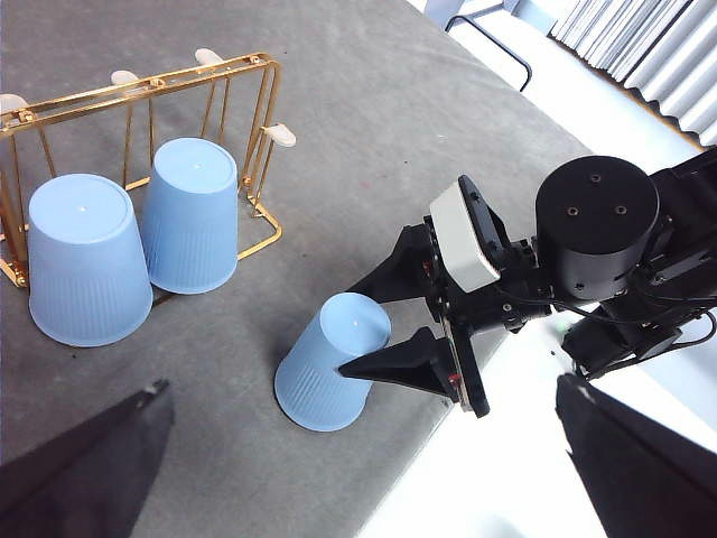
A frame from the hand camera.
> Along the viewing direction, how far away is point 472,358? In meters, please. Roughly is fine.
Somewhere near 0.33 meters.
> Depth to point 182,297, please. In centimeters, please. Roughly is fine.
It's 47 centimeters away.
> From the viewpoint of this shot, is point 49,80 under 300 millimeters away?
no
